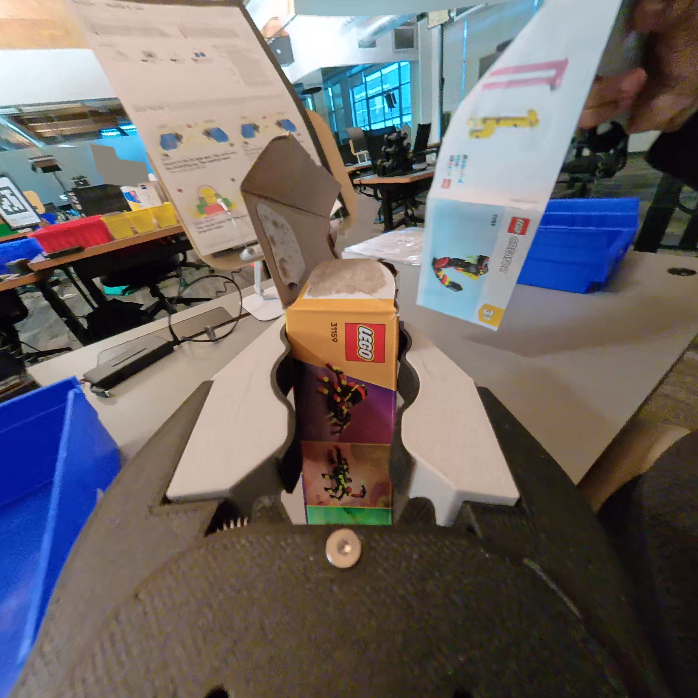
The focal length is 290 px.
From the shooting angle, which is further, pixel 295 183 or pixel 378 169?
pixel 378 169

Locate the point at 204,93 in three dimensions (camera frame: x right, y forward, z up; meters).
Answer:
(-0.243, 0.493, 0.431)

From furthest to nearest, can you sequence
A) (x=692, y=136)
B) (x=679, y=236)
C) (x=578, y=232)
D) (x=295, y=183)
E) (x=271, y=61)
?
(x=679, y=236)
(x=271, y=61)
(x=578, y=232)
(x=692, y=136)
(x=295, y=183)

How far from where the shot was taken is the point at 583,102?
178 mm

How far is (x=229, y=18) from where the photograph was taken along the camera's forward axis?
0.547 m

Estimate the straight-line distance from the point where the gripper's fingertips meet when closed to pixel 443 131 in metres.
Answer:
4.975

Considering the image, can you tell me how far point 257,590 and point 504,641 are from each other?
3.6 centimetres

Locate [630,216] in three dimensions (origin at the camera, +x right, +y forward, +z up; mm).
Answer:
(513, 533, 241)

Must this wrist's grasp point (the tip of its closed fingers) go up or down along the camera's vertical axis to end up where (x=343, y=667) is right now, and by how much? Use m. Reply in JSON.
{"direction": "down", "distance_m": 0.056}

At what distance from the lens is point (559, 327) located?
0.420 metres

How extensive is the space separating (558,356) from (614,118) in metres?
0.244

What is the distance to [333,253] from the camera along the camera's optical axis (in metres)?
0.155

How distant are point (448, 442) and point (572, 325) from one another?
1.496 feet

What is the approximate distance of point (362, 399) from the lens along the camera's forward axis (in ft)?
0.383

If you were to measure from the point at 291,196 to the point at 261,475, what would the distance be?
10.5cm

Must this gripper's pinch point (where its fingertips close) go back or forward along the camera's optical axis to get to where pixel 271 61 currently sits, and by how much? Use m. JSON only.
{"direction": "forward", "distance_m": 0.405}

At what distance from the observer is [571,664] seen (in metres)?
0.039

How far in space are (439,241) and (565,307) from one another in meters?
0.311

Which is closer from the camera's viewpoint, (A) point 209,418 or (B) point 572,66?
(A) point 209,418

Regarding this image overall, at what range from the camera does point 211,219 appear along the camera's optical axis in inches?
18.83

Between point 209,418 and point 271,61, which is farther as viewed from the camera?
point 271,61

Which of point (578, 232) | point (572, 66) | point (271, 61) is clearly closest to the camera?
point (572, 66)

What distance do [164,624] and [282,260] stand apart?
0.106 meters

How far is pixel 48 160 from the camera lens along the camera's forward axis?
3.062m

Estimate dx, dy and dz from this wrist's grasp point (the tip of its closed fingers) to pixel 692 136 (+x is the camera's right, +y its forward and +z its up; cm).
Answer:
(30.9, 11.1, 17.7)

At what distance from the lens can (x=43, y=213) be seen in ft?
10.593

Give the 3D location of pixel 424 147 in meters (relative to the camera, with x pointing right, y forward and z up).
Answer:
(0.943, 3.645, 2.505)
